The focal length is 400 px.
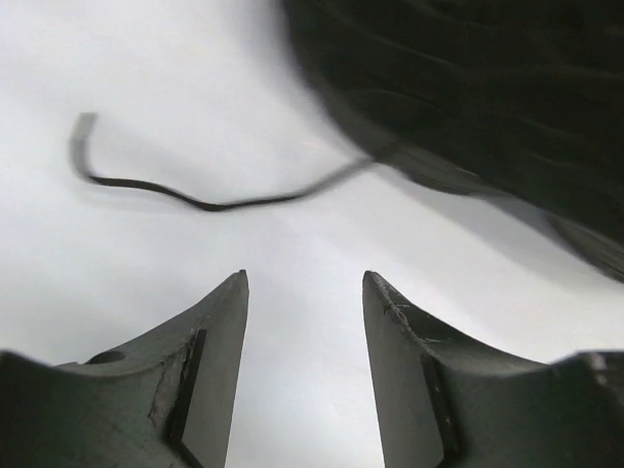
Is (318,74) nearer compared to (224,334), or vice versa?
(224,334)

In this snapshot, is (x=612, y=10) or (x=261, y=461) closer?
(x=612, y=10)

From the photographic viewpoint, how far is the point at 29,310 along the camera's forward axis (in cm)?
22.5

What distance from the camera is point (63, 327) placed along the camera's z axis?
0.225 metres

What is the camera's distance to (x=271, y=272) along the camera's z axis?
0.738 feet

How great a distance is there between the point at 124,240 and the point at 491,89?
19.6cm

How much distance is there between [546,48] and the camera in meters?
0.138

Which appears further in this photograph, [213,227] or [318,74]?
[213,227]

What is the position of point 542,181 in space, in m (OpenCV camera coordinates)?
(0.095, -0.022, 0.165)

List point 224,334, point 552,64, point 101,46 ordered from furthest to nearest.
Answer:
1. point 101,46
2. point 552,64
3. point 224,334

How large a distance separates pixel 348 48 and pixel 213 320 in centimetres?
12.8

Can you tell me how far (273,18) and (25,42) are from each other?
0.453 ft

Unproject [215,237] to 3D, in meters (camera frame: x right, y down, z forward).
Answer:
(-0.054, 0.002, 0.224)

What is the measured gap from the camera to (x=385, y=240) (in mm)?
224

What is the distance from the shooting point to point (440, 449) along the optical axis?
0.068 meters

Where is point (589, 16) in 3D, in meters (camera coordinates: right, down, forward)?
(0.090, -0.070, 0.130)

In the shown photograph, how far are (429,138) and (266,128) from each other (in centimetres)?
9.0

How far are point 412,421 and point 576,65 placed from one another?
5.09 inches

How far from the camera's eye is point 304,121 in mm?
221

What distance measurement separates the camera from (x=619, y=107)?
13.3 cm

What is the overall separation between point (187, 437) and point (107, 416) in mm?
29

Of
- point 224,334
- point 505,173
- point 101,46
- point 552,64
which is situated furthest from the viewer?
point 101,46

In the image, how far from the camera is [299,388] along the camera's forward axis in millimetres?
228
